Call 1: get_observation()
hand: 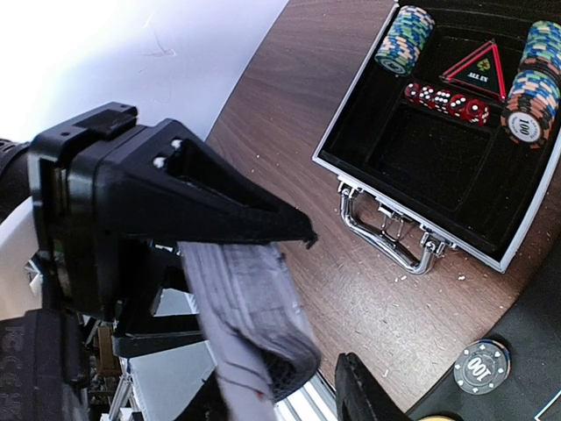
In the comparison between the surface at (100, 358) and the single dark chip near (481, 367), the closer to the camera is the single dark chip near (481, 367).
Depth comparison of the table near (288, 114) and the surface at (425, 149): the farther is the table near (288, 114).
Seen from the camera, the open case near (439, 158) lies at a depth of 226 millimeters.
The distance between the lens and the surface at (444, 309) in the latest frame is 198 millimeters.
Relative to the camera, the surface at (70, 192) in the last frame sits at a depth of 72 millimeters.
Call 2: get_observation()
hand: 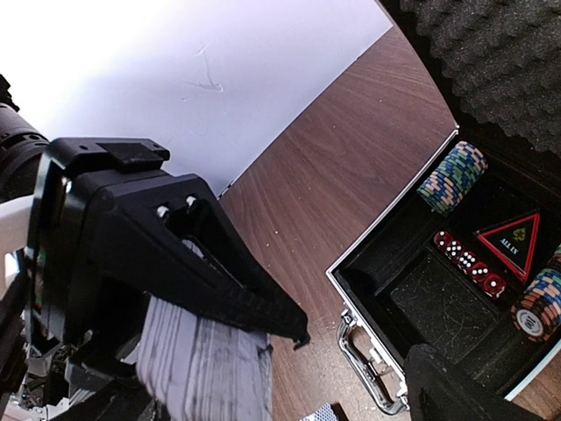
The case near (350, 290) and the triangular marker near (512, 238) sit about 158 millimeters from each other.
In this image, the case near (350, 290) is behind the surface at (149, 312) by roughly 190 millimeters.
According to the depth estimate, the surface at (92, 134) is 513 millimeters from the camera.
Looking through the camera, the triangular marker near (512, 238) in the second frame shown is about 205 millimeters away.
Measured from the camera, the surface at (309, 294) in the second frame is 338 millimeters away.
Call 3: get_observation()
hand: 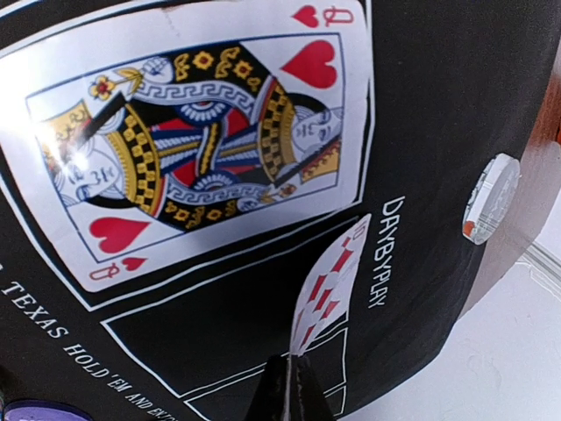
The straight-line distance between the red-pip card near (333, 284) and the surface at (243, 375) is 65 millimeters.
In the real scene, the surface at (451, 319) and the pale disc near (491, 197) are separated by 148 millimeters, point to point.
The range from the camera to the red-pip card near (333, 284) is 117 millimeters.
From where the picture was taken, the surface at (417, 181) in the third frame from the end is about 236 millimeters away.
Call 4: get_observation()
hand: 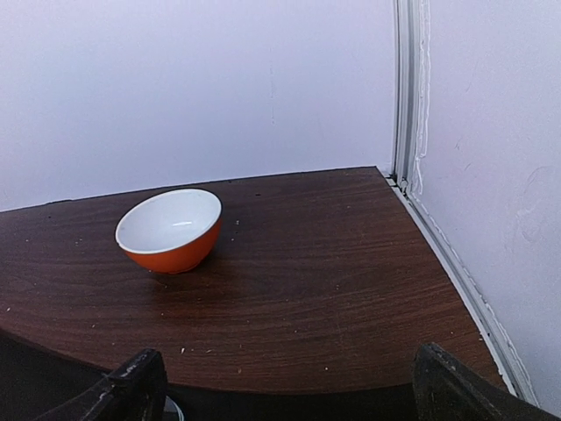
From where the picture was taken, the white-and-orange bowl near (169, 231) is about 326 millimeters away.
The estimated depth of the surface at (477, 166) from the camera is 285 millimeters.
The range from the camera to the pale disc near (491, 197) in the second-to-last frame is 142 millimeters.
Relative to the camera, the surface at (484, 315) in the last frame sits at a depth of 258 millimeters.
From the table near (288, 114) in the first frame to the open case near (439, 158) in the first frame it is 229 millimeters.
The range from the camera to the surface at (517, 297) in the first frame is 159 millimeters.
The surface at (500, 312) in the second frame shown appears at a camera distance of 183 millimeters.
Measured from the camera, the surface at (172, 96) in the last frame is 423 millimeters away.
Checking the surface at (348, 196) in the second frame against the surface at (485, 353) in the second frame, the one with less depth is the surface at (485, 353) in the second frame.
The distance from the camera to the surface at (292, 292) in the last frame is 267 millimeters.
